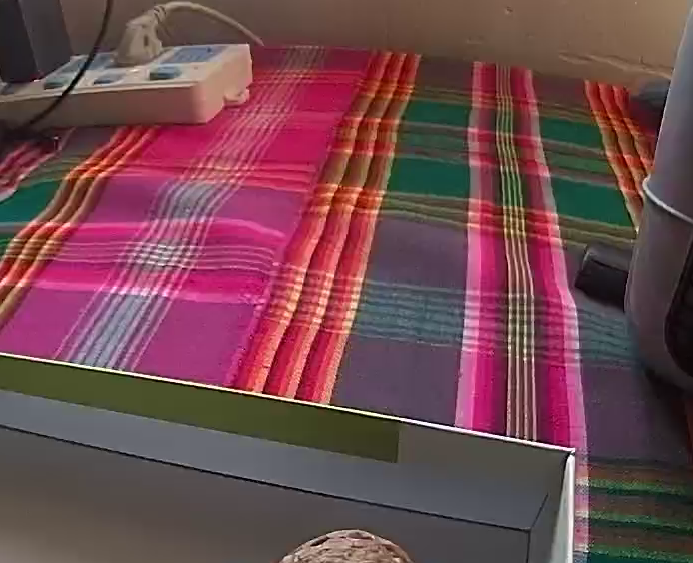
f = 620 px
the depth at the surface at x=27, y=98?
347mm
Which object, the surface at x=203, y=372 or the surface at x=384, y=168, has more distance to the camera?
The surface at x=384, y=168
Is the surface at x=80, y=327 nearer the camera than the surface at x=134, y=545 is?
No
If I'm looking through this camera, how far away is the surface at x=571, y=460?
116mm
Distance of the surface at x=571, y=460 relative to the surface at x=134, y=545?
106mm
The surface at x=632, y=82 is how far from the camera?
416mm
